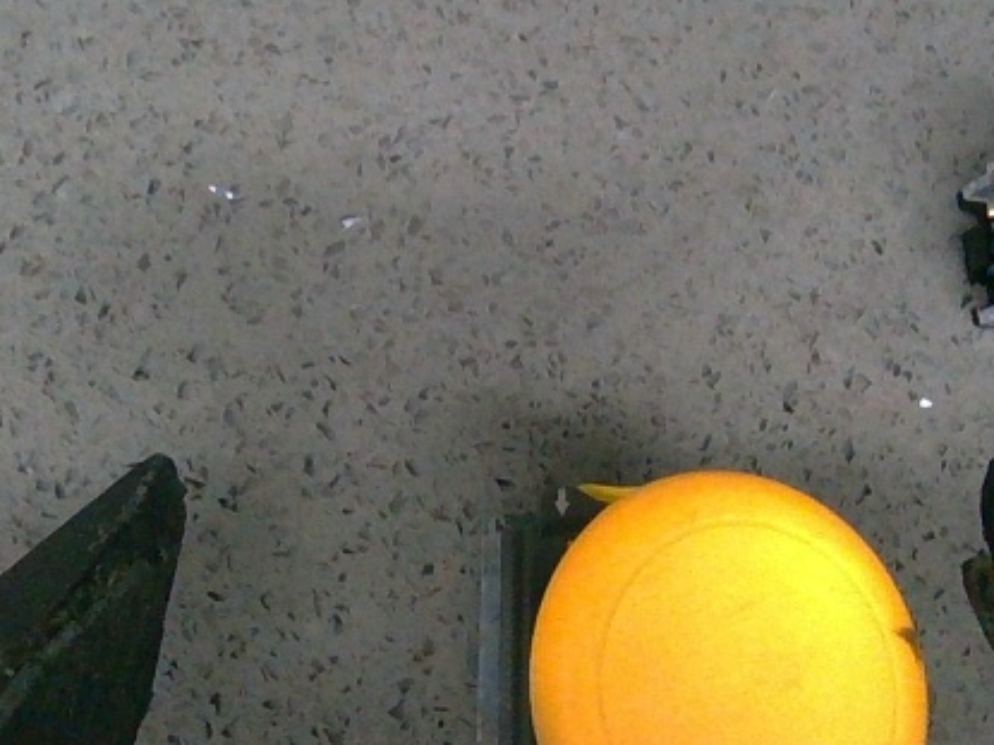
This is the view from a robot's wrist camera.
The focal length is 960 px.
the yellow cap @ (729, 681) lateral side:
right
